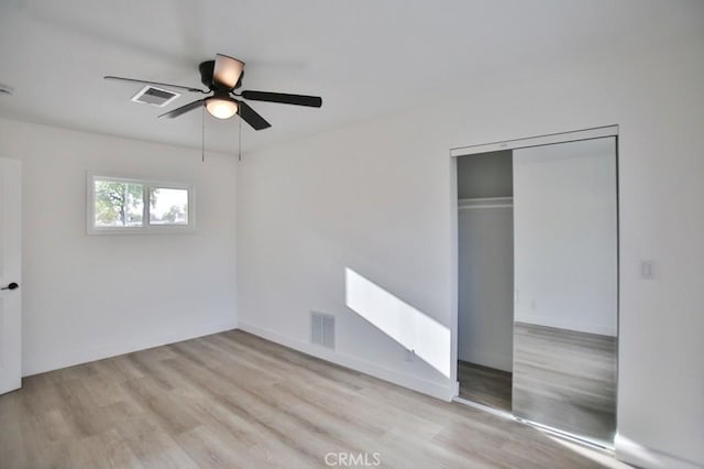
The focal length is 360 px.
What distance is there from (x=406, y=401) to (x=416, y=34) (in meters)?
2.79

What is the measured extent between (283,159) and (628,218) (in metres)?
3.66

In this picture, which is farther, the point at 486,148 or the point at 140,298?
the point at 140,298

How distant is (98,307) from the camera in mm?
4176

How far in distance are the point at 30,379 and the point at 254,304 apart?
2430 millimetres

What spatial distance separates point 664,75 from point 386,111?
2.00 m

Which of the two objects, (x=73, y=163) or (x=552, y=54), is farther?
(x=73, y=163)

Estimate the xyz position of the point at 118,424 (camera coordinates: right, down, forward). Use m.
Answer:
(-1.78, 1.44, 2.76)

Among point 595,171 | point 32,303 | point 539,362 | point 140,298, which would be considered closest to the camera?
point 595,171

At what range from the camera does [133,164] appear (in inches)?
175

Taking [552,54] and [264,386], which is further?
[264,386]

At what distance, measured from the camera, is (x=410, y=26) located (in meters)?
2.03

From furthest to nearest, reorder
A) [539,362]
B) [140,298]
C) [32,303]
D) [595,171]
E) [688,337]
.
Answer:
[140,298] → [32,303] → [539,362] → [595,171] → [688,337]

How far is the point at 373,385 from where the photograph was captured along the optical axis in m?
3.45

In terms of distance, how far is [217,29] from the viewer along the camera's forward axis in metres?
2.02

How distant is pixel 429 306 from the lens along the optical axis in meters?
3.26

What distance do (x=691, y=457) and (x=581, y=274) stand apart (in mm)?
1188

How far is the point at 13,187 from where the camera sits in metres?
3.39

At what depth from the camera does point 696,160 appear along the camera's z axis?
2.11 m

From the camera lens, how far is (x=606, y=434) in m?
2.51

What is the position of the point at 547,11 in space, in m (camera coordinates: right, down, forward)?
(1.01, -1.15, 1.87)

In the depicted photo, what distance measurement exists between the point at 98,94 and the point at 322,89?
5.96 ft

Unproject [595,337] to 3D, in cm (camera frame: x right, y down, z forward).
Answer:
(176, 74, 262)
